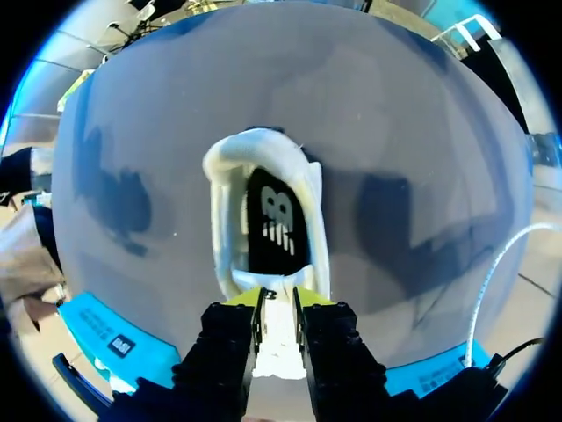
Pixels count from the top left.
1. Find which of the black insole @ (276, 220) and point (387, 303) lies farther from the camera. Answer in JSON.
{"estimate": "point (387, 303)"}
2. How far is point (428, 168) from where the picture was taken? In mm, please. Answer in JSON.
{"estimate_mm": 174}
3. Report the depth value at point (314, 145). In mm, please. Answer in JSON.
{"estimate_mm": 185}
4. What's the depth to point (380, 198)? In mm, please. Answer in JSON.
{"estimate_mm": 187}
5. What is the true 3D distance from the black insole @ (276, 220) to point (363, 206)? In mm, please. Answer in JSON.
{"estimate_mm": 101}
6. Compute the depth of point (363, 206) in camera coordinates. In mm, please. Answer in JSON.
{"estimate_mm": 190}
